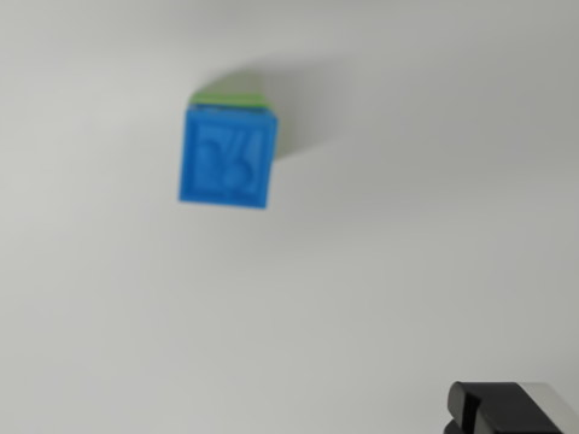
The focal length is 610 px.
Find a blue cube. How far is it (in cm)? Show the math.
Location: (229, 140)
Edge pixels: (184, 151), (273, 159)
Span in the image = √((273 - 184)² + (159 - 151)²) = 89 px
Physical span ≈ 5.2 cm
Distance = focal length × physical span / span in the image = 610 × 5.2 / 89 = 35.6 cm
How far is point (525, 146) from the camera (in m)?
0.458
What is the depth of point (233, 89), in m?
0.449
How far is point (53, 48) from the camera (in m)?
0.444
